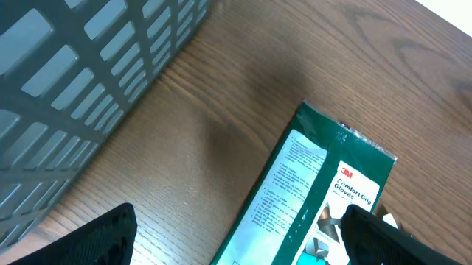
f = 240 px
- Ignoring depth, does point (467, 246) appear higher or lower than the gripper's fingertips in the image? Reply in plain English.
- In the image, point (467, 246) appears lower than the gripper's fingertips.
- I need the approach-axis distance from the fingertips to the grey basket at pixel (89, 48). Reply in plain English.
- 54 mm or so.
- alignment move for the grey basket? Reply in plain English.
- Just 73 mm left and 58 mm up.
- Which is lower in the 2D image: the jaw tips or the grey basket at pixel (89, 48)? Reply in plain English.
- In the 2D image, the jaw tips appear lower than the grey basket at pixel (89, 48).
